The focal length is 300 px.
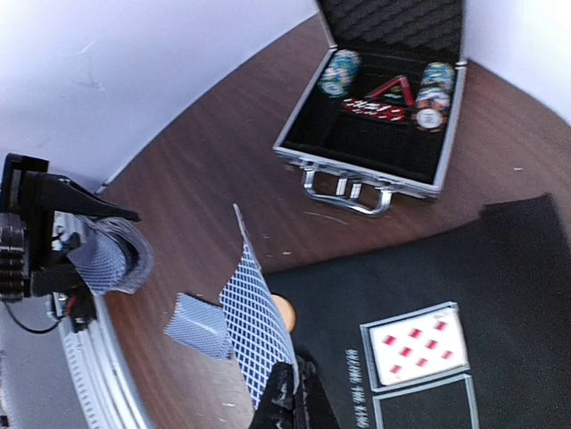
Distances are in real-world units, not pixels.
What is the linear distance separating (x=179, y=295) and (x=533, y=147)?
0.499m

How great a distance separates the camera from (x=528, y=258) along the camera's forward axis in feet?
0.802

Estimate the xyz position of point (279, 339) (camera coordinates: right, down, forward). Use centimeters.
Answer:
(-0.3, 3.6, 8.2)

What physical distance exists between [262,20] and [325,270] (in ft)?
1.771

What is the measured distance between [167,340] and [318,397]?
35.3cm

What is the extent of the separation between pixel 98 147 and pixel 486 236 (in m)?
0.685

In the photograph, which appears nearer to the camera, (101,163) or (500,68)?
(500,68)

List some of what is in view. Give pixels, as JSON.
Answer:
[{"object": "single card", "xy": [254, 322]}]

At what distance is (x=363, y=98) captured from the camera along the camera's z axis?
0.393 m

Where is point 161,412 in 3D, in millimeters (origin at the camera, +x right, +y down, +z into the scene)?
(-167, 261, 313)

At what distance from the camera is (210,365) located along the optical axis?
0.322 meters

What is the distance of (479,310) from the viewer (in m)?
0.250

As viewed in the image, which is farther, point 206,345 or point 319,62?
point 319,62

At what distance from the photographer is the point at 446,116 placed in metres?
0.324

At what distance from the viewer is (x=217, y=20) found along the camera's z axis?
1.663 feet

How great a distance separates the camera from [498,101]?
1.105ft

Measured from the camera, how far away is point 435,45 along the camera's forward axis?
342 mm

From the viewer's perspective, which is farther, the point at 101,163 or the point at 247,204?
the point at 101,163
